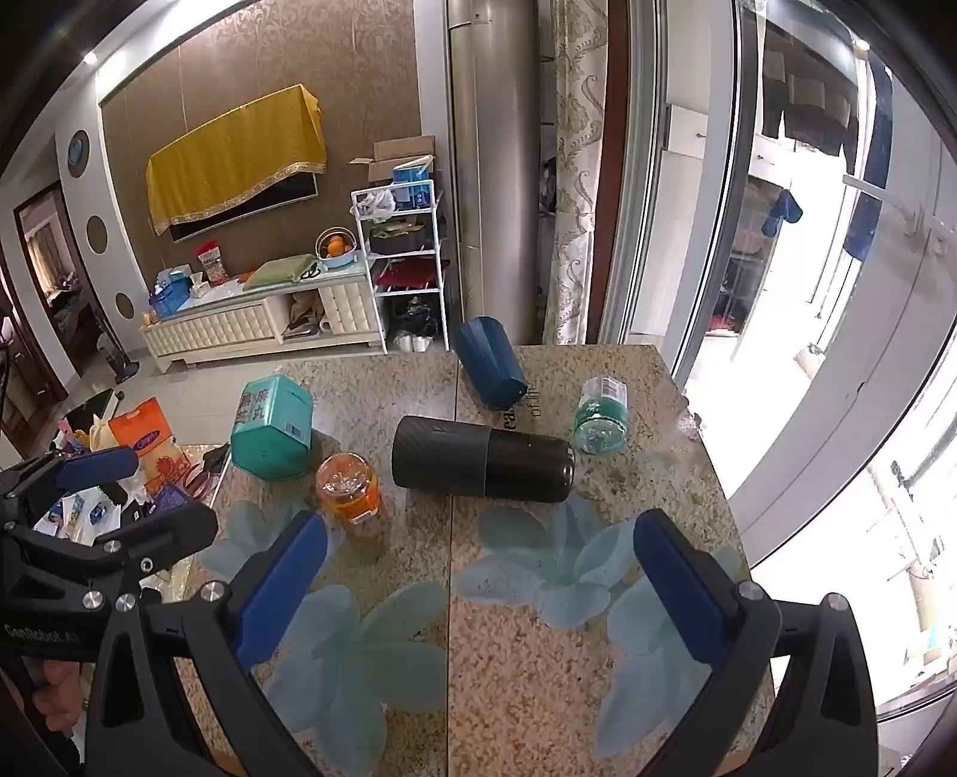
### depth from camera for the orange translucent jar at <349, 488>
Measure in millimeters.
Maybe 341 mm.

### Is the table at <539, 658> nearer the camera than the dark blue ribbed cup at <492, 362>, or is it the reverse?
the table

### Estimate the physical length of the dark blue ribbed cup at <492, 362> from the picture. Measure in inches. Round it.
Roughly 5 in at its longest.

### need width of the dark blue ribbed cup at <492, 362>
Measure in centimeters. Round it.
Around 7 cm across.

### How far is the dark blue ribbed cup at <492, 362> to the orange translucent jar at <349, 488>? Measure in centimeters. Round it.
Straight line: 23 cm.

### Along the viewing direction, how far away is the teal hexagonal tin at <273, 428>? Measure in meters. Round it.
Its depth is about 0.35 m.

